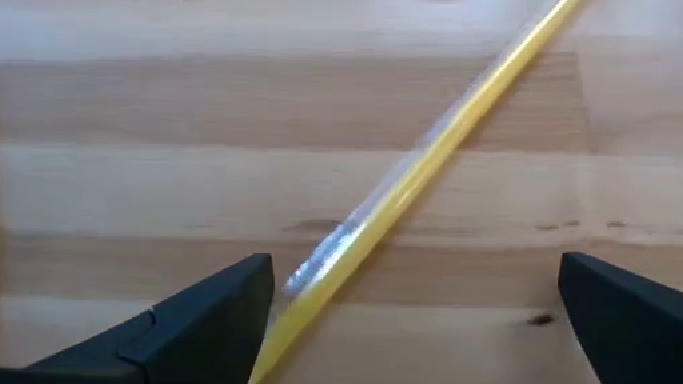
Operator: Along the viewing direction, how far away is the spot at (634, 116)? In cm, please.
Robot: I'd say 12.1 cm.
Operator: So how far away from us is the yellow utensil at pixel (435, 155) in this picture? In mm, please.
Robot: About 123 mm from the camera.
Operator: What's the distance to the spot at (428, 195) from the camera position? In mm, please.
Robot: It's roughly 120 mm from the lens.
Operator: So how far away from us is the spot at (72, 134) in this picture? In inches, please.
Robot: That's 5.5 in.
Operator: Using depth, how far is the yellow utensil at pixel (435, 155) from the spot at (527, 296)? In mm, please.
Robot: 46 mm
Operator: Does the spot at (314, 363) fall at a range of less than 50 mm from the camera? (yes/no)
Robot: no
